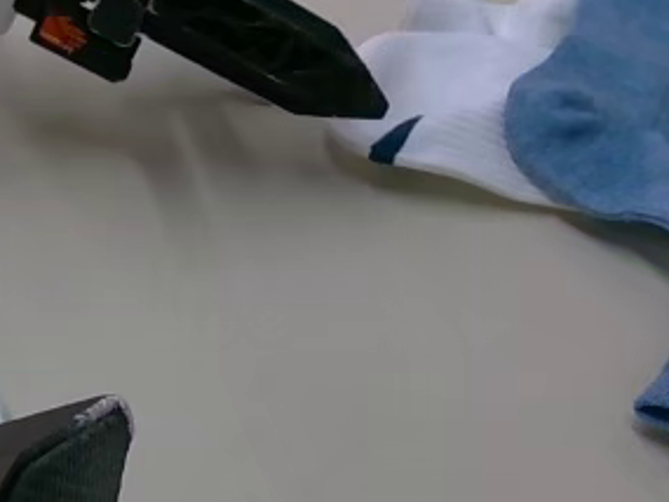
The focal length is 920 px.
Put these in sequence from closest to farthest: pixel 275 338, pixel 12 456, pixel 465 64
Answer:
pixel 12 456 → pixel 275 338 → pixel 465 64

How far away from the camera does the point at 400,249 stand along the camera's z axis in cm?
27.1

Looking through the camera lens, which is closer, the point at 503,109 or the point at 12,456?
the point at 12,456

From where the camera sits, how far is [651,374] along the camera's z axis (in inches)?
9.48

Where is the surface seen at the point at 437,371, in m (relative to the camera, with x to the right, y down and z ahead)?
(0.027, 0.032, 0.238)

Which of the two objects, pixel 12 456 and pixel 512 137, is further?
pixel 512 137

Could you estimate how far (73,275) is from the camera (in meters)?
0.25

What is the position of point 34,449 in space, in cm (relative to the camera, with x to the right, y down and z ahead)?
(-2.6, 1.7, 7.9)

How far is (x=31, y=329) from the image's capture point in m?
0.24

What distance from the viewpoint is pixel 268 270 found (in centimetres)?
26.1

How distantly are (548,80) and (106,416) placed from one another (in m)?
0.23

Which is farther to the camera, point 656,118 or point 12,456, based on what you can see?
point 656,118

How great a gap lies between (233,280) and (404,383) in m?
0.06

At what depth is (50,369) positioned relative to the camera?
230mm

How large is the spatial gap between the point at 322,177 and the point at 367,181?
0.01m

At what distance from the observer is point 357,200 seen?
0.936ft

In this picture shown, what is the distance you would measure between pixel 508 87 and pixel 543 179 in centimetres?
3.7

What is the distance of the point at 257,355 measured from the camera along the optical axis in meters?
0.24

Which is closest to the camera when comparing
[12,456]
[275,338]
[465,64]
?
[12,456]

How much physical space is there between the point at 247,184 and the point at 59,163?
0.06 m

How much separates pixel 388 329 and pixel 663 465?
7.9cm

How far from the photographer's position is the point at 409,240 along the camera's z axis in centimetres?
27.4

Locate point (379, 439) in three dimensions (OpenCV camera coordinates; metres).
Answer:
(0.011, 0.046, 0.221)
